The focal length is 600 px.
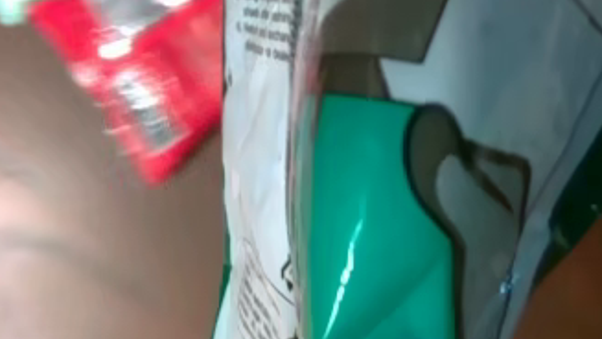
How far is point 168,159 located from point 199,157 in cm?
2.7

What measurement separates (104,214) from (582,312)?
0.29 meters

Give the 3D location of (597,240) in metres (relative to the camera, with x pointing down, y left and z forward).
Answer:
(0.044, -0.182, 0.357)

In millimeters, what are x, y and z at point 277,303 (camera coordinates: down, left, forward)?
(24, 4, 110)

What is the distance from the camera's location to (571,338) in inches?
14.11

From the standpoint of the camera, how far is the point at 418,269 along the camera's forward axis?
6.2cm

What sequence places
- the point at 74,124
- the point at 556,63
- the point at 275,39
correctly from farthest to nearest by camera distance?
the point at 74,124 → the point at 275,39 → the point at 556,63

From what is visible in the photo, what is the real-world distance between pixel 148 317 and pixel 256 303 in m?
0.23

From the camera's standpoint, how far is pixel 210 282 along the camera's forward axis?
13.26 inches

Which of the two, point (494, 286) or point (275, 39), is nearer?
point (494, 286)

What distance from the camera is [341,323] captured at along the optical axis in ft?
0.21

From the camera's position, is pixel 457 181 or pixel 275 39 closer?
pixel 457 181

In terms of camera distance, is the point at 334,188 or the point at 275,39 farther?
the point at 275,39

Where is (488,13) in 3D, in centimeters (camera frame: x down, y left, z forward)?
(-1.6, -1.9, 5.9)

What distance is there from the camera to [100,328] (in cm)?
33.3

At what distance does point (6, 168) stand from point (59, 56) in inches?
2.59

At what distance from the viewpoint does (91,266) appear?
33.0 cm

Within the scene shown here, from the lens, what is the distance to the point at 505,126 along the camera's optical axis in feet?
0.20

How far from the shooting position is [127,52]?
0.30m

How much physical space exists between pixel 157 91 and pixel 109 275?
10.7cm

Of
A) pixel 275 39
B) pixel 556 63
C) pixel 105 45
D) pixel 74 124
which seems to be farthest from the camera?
pixel 74 124

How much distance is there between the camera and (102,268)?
0.33 metres
